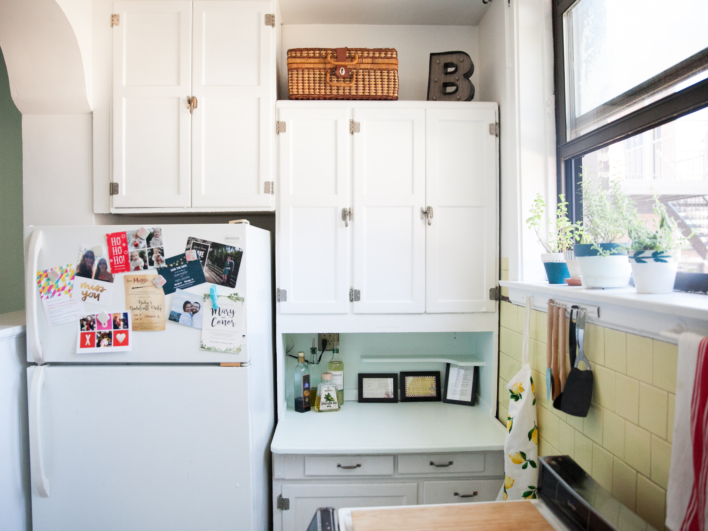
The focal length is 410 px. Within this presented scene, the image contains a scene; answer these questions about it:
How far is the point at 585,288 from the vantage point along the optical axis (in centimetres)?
130

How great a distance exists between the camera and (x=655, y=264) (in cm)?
108

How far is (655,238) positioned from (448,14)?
1709 millimetres

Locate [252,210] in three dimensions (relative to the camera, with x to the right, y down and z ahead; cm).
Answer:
(-48, -26, 191)

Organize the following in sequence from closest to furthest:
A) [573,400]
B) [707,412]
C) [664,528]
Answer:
[707,412]
[664,528]
[573,400]

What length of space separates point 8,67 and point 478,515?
2464 millimetres

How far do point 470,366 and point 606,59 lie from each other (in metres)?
1.53

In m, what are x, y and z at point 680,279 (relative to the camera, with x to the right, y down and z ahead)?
(0.95, 0.04, 1.22)

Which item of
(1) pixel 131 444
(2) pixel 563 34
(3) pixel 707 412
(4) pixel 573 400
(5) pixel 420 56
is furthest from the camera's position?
(5) pixel 420 56

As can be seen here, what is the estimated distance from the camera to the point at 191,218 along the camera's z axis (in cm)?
229

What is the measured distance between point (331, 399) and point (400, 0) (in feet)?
6.74

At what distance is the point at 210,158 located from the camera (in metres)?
1.87

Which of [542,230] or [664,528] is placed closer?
[664,528]

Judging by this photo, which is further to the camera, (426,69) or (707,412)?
(426,69)

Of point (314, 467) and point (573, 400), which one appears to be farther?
point (314, 467)

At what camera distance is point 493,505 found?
115 cm

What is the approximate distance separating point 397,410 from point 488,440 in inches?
19.4

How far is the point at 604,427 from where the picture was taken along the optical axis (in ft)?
4.10

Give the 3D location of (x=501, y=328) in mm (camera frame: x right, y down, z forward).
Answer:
(724, 309, 2041)

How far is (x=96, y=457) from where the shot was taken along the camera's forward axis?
1.52 meters

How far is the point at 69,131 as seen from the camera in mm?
1864

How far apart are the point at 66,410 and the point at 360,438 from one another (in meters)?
1.18

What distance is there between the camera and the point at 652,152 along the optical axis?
1.33m
